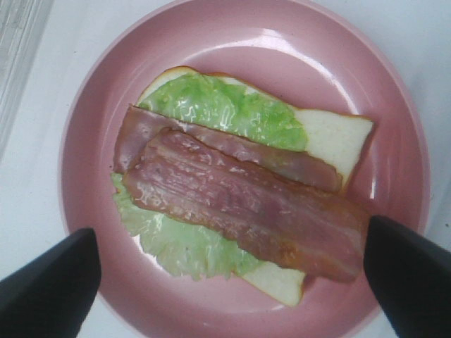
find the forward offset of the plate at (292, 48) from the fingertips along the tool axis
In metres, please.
0.118 m

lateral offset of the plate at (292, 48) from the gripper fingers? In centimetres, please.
right by 4.2 cm

